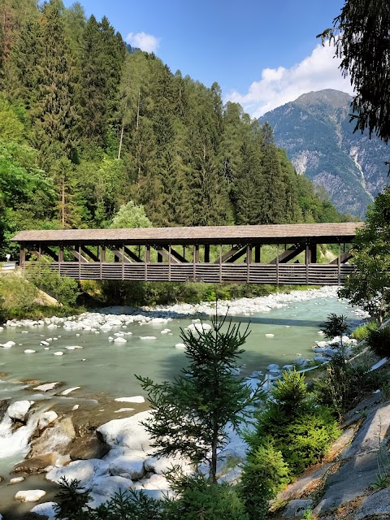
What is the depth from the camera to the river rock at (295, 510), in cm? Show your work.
Edge pixels: (283, 510), (311, 508)
Actual span parallel to the image plane: about 23.1 cm
Span in the image = sqrt((311 - 283)^2 + (510 - 508)^2) = 28 px
Focal length: about 410 px
Depth = focal length * actual span / span in the image = 410 * 23.1 / 28 = 338.2 cm
